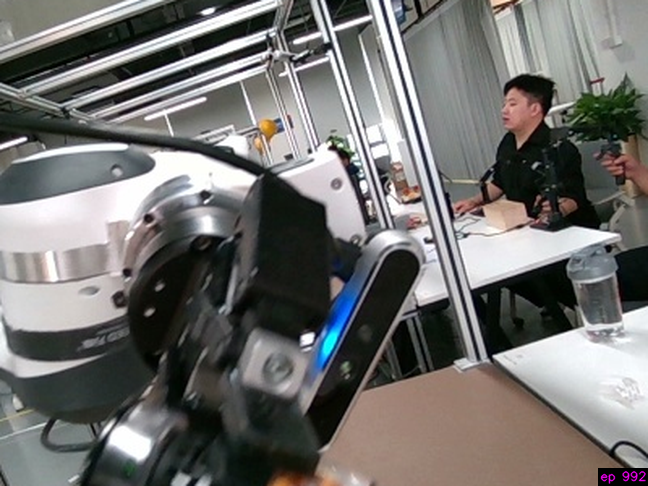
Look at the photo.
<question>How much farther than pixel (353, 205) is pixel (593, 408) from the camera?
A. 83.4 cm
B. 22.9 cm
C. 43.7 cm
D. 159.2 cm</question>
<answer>A.</answer>
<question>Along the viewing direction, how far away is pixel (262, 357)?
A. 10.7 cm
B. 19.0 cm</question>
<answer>B.</answer>
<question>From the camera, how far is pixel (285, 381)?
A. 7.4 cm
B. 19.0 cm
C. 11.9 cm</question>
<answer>B.</answer>
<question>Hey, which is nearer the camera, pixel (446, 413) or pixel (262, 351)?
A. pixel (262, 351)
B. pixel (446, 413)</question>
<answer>A.</answer>
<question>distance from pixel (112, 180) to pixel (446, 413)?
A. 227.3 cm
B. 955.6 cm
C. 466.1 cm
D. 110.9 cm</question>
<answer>D.</answer>
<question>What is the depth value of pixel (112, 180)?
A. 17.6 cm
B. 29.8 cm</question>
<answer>B.</answer>
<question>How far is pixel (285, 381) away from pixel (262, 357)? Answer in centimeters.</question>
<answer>1.0 cm</answer>
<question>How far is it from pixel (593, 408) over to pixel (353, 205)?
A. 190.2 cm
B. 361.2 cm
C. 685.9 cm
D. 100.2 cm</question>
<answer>D.</answer>
